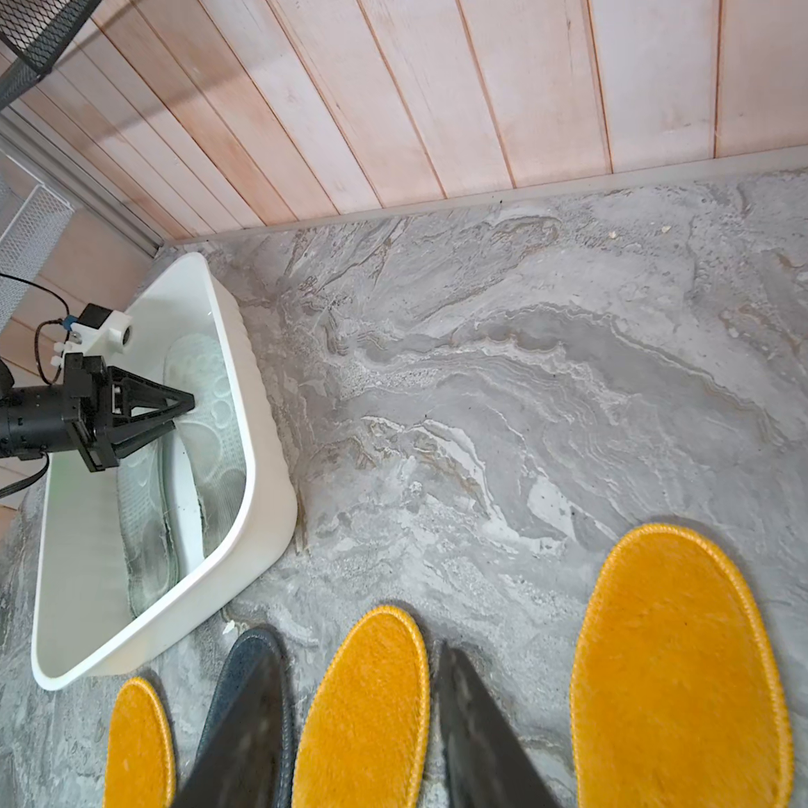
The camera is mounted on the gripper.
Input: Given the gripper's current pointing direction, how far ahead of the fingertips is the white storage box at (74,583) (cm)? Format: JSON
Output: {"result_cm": 24.5}
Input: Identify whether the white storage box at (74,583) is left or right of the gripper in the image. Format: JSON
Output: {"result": "left"}
